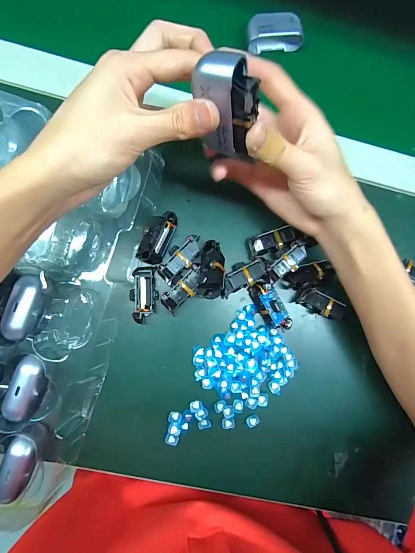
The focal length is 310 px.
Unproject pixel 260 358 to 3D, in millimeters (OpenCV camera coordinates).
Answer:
(53, 83, 307)

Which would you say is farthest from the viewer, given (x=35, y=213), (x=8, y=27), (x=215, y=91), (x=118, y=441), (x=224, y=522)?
(x=8, y=27)

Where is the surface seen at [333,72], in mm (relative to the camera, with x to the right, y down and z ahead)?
(193, -313, 469)

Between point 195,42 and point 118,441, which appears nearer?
point 195,42

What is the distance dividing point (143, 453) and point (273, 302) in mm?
195

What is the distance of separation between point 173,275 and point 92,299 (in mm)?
84

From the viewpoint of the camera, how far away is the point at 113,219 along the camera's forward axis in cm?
30.7

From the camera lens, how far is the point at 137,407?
11.89 inches

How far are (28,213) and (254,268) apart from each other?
19.5 cm

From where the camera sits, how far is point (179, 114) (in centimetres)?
18.5

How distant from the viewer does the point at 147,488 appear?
0.288 metres

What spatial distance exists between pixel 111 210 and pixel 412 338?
30.0 centimetres

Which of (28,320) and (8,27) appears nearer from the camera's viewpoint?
(28,320)

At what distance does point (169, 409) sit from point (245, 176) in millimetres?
232

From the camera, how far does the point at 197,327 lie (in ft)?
1.024

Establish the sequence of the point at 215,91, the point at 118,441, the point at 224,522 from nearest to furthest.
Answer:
the point at 215,91 → the point at 224,522 → the point at 118,441

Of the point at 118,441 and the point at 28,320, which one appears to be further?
the point at 118,441

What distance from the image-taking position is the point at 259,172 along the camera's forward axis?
257 millimetres

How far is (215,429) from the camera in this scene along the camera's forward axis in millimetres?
305

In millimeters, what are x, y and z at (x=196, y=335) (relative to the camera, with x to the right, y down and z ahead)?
(-11, 60, 311)

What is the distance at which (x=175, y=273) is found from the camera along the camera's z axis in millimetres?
293

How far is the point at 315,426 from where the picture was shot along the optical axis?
317 mm

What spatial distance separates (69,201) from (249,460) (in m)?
0.290
